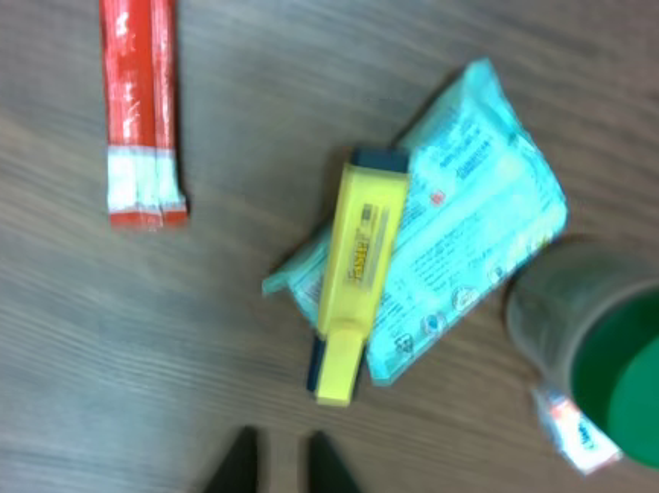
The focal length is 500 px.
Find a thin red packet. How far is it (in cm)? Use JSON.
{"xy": [146, 200], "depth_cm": 20.6}
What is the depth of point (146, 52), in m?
0.192
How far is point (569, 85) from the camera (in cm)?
21.2
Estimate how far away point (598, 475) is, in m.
0.290
